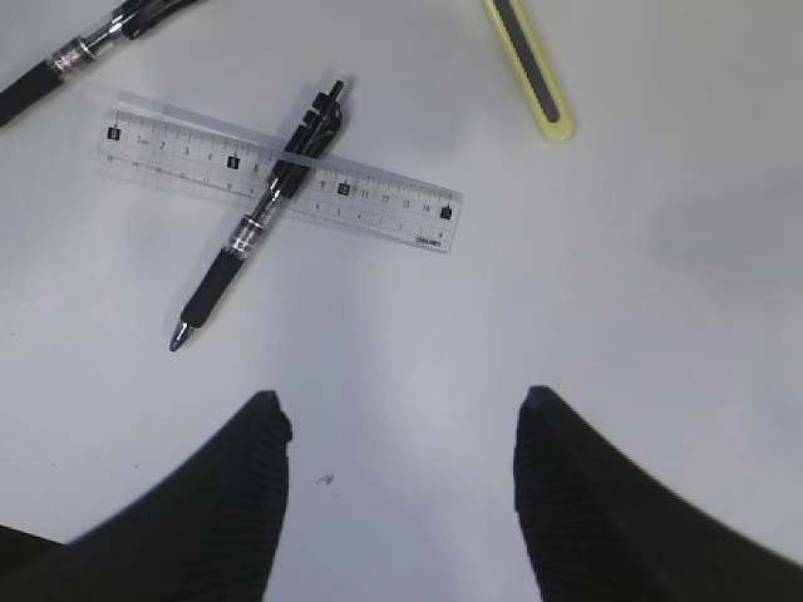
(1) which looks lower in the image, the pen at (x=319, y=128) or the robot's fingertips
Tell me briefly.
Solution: In the image, the robot's fingertips appear lower than the pen at (x=319, y=128).
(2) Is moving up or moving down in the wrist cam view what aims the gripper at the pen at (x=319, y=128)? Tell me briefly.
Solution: Up, in its own frame.
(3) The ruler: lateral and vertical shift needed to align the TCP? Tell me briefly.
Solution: The offset is 9.8 cm to the left and 1.3 cm up.
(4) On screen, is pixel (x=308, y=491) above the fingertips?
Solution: No.
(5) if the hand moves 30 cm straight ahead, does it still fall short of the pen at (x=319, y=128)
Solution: no
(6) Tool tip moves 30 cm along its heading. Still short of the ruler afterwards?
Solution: no
